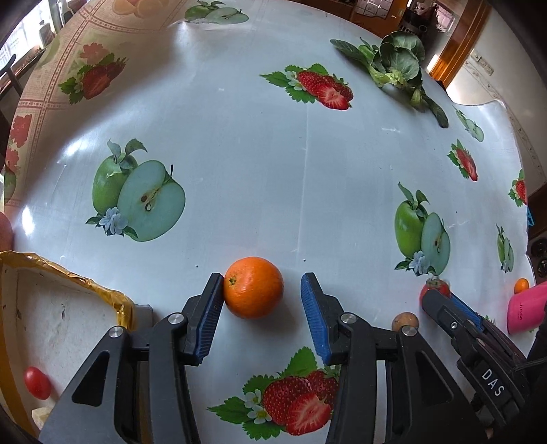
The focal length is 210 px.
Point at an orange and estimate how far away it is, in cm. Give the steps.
Position in the image: (253, 282)
Edges: (223, 287), (283, 287)
Size in the image = 283 - 223 = 60 px
Real size ~ 3.3 cm
Depth = focal length * real size / size in the image = 210 * 3.3 / 60 = 11.6 cm
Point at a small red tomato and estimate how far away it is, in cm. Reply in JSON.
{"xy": [434, 282], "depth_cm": 13.6}
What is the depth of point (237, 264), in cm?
11.6
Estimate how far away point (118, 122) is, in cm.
14.3
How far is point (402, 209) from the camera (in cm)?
15.2
